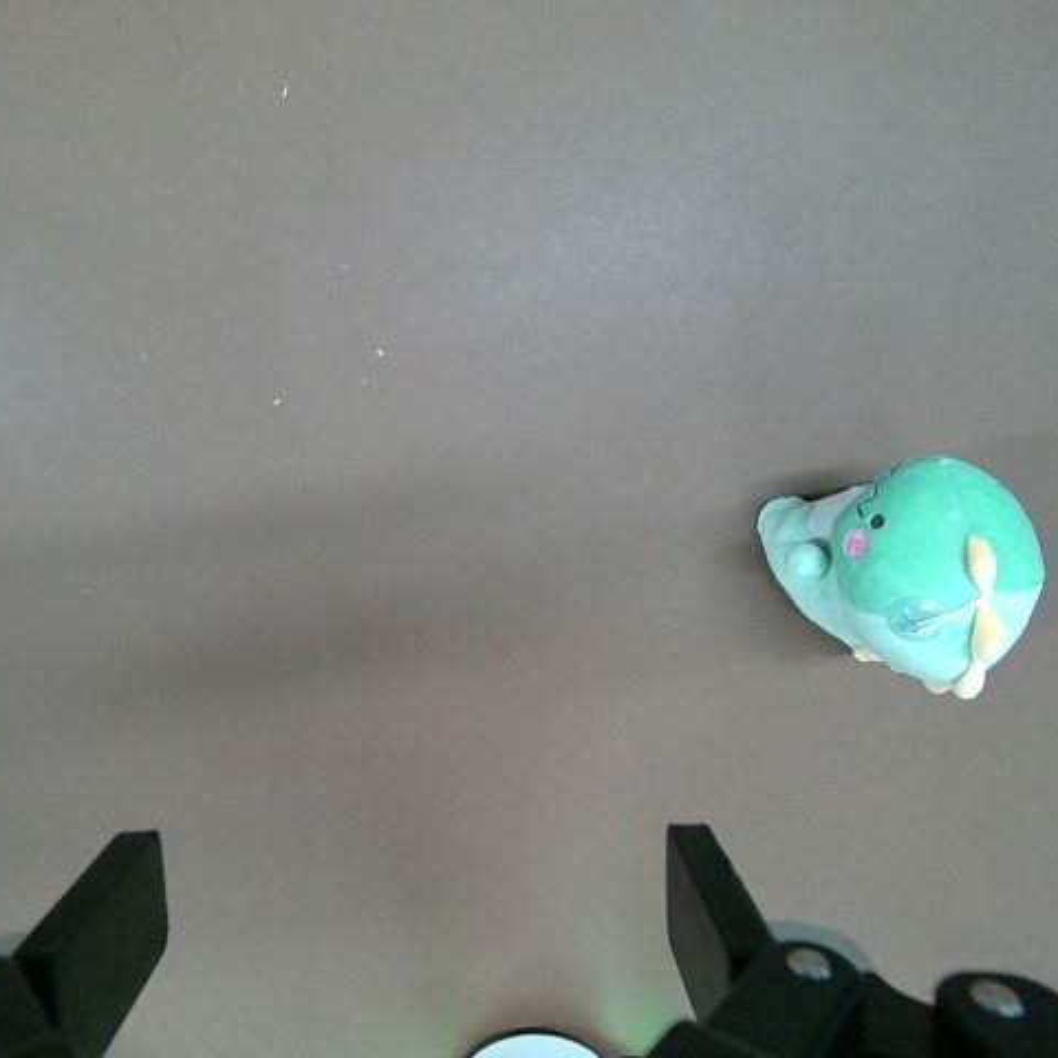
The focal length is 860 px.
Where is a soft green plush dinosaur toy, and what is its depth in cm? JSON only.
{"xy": [915, 563], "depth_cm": 44.1}
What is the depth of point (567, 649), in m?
0.633
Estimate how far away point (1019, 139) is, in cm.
55.0
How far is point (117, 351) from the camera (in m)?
0.596
